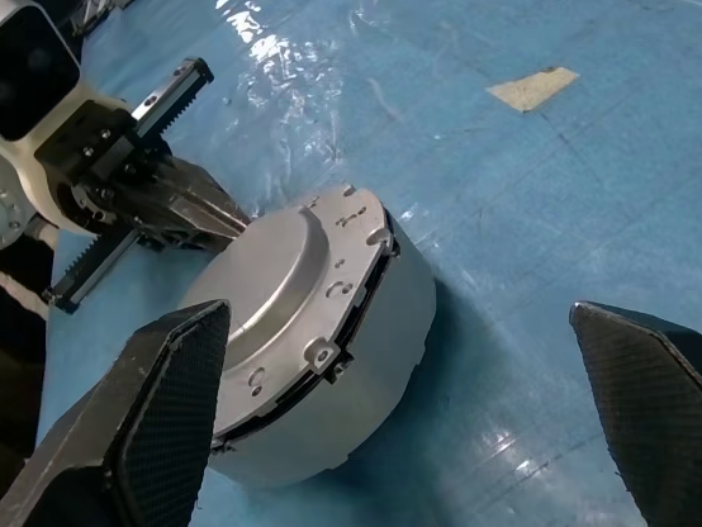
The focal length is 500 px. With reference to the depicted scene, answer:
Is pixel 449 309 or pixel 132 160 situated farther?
pixel 132 160

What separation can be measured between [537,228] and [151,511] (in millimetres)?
139

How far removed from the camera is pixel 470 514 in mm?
125

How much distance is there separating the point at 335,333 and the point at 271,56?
28.4 cm

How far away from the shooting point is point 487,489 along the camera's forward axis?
12.6cm

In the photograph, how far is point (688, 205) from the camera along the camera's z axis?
143 millimetres

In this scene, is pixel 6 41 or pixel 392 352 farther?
pixel 6 41

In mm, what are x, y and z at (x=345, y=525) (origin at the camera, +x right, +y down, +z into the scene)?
(-2, 74, 139)

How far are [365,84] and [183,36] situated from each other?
0.318 m

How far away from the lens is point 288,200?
0.785ft

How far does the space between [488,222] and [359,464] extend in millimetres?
91

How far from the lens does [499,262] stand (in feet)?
0.533

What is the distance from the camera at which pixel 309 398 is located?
0.377 feet

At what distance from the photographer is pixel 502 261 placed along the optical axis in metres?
0.162

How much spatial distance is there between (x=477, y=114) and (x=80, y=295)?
188mm

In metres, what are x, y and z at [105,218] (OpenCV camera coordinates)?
(-0.112, -0.021, 0.227)

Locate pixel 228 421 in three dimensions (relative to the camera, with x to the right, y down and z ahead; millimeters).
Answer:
(-29, 37, 117)

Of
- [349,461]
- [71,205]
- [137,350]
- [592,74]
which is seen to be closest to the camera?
[137,350]

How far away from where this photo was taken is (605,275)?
5.61 inches

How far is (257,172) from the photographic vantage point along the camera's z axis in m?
0.268

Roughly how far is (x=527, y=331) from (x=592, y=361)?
0.051m

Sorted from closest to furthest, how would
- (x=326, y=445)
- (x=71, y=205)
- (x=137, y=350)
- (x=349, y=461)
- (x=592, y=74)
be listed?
(x=137, y=350) → (x=326, y=445) → (x=349, y=461) → (x=592, y=74) → (x=71, y=205)

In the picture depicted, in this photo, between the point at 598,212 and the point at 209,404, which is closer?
the point at 209,404
